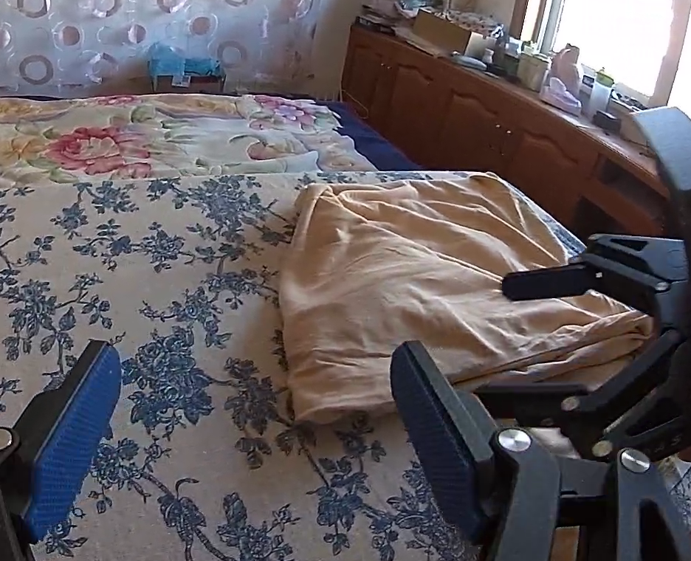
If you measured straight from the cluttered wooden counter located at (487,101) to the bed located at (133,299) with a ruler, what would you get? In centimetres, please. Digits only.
163.0
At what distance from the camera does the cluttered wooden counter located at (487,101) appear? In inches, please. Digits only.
62.1
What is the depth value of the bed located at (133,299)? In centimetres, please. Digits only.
26.2
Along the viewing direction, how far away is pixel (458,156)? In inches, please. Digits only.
69.5
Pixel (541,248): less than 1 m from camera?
yep
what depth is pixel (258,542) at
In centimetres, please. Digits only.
17.4
